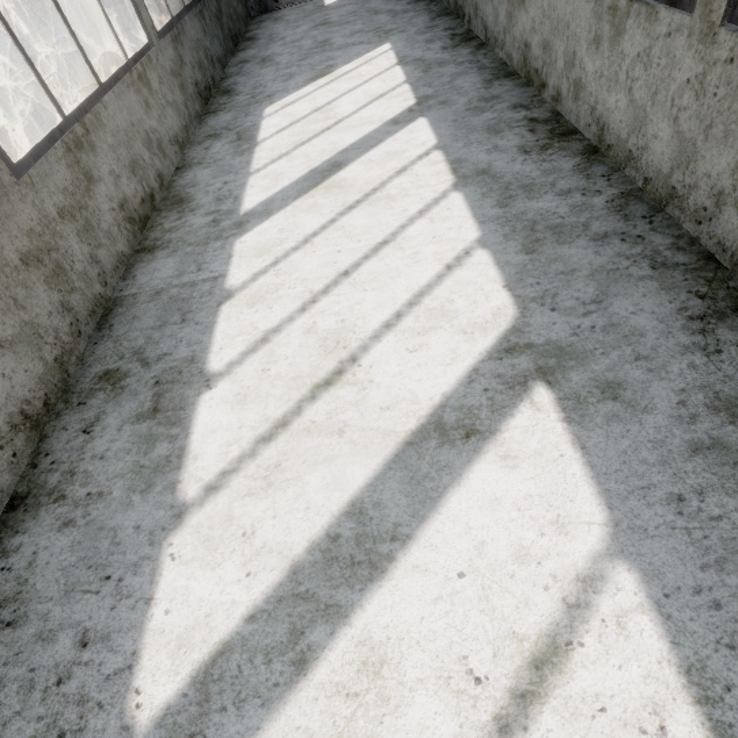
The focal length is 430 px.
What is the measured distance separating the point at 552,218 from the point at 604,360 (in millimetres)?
1144

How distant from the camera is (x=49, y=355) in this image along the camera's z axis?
2312mm

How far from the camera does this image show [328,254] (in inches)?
110

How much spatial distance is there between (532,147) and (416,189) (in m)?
0.92

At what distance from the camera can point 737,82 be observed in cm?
190

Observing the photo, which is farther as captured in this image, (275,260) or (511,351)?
(275,260)

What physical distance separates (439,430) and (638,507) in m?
0.72

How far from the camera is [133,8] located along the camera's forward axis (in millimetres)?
4112

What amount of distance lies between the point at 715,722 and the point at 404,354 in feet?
5.11

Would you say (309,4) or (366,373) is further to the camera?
(309,4)

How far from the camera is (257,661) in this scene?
132 cm

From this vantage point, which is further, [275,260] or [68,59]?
[68,59]

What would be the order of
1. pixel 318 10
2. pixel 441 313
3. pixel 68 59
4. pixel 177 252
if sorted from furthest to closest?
pixel 68 59 → pixel 318 10 → pixel 177 252 → pixel 441 313

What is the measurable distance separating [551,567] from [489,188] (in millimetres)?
2456

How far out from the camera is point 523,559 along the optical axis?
1394 mm

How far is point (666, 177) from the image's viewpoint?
7.97 feet

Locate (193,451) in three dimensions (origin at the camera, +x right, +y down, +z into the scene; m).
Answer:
(-0.79, 0.37, 1.92)

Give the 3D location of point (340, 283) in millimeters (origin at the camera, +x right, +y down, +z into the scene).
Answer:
(-170, -496, 2565)

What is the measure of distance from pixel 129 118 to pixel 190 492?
11.2 ft

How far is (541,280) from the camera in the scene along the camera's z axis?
227cm

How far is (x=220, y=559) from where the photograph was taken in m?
1.56

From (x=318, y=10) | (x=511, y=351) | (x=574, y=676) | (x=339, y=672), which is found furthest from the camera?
(x=318, y=10)

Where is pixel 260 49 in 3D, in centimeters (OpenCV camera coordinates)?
(-176, -514, 718)
